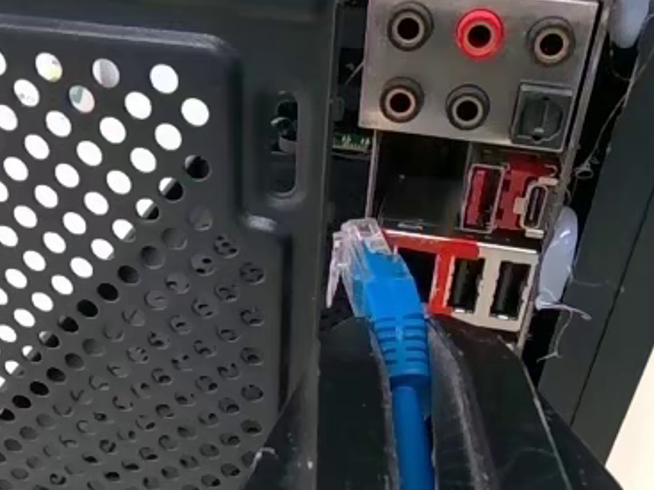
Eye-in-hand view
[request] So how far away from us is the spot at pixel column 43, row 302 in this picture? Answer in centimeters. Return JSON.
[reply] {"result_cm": 15.4}
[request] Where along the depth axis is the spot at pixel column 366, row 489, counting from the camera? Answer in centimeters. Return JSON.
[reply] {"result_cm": 6.3}
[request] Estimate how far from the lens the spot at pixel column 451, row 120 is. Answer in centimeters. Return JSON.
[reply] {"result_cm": 12.2}
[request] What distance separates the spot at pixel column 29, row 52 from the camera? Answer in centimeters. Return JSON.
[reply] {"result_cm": 12.5}
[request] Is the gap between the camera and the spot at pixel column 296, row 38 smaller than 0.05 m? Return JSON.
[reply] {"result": false}
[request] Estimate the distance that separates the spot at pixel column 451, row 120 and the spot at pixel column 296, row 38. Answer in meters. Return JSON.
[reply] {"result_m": 0.030}
